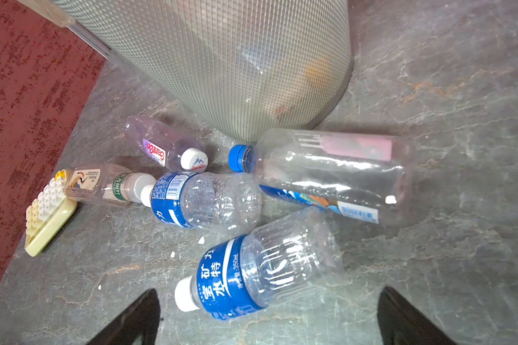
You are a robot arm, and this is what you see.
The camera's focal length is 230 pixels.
If an outpainting tool extended the scene outward past the blue-labelled bottle at 261,267, away from the pink-labelled bottle at 174,149, which border would grow, left or right?
a. right b. left

a

To push the pink-labelled bottle at 174,149 off the farther of the photo's left and right edges, which side of it do I poke, right or left?
a. right b. left

b

If the image is covered over from the bottom upward, is the pink-labelled bottle at 174,149 hidden before the blue-labelled bottle at 261,267?
a. no b. yes

a

With fake shallow focus locked on the nearest part of the scene, which of the pink-labelled bottle at 174,149 or the blue-labelled bottle at 261,267 would look crisper?
a. the pink-labelled bottle b. the blue-labelled bottle

b

Does the blue-labelled bottle at 261,267 miss out on being the less distant of it and the pink-labelled bottle at 174,149 from the lens?
a. no b. yes

a

